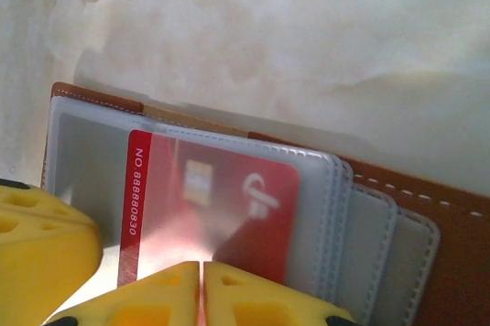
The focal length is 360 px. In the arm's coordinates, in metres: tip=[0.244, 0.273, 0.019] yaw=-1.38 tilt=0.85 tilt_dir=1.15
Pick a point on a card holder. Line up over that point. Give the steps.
Card holder: at (449, 287)
Going straight down, the gripper lands at: (228, 270)
Error right in the picture ≈ 0.053 m
Error up in the picture ≈ 0.009 m, ignoring height (the point only appears below the landing spot because of the viewpoint)
Picture right, in the arm's axes = (cos(yaw), sin(yaw)) = (cos(-1.38), sin(-1.38)) = (0.190, -0.982)
Picture up, in the arm's axes = (-sin(yaw), cos(yaw)) = (0.982, 0.190)
Move = error right × picture right + error up × picture up = 0.053 × (0.190, -0.982) + 0.009 × (0.982, 0.190) = (0.019, -0.050) m
Target = tip + move = (0.244, 0.273) + (0.019, -0.050) = (0.263, 0.223) m
Distance to move = √(0.019² + (-0.050)²) = 0.053 m
Already lined up (within 0.02 m)? 0.053 ≥ 0.02, so no
